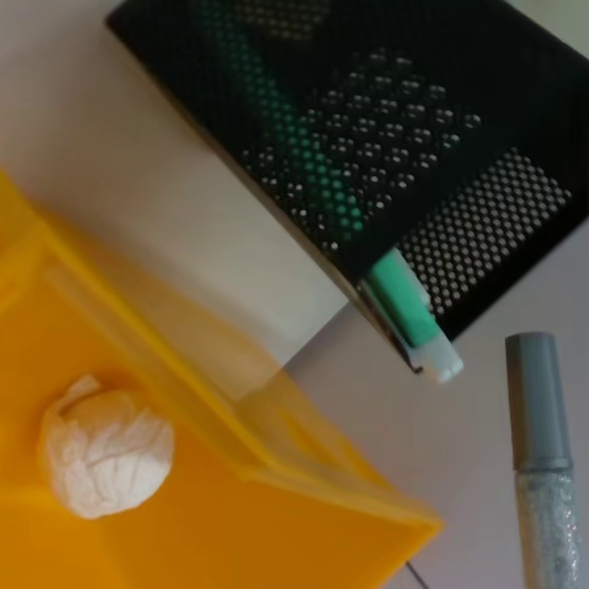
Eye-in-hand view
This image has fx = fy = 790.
Question: Ranking the paper ball and the green art knife by distance from the camera, which comes out farther?
Answer: the paper ball

Question: Let's figure out how wide the paper ball is. [cm] A rough figure will do.
Answer: about 5 cm

Question: How far apart are the green art knife at (401, 296) and the paper ball at (104, 447) in real space, point to point in cm? A rough figure will do.
Answer: about 15 cm

